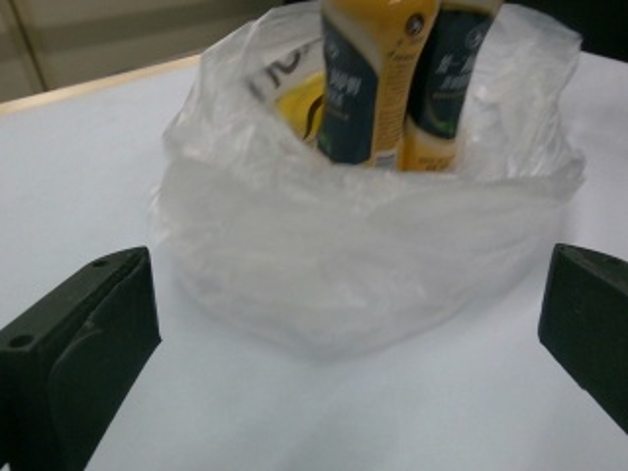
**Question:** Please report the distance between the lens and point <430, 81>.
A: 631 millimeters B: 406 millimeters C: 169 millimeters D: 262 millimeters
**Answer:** D: 262 millimeters

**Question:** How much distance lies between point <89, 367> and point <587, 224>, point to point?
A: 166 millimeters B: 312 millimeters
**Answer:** B: 312 millimeters

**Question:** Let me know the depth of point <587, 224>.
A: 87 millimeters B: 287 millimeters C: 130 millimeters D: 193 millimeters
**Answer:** B: 287 millimeters

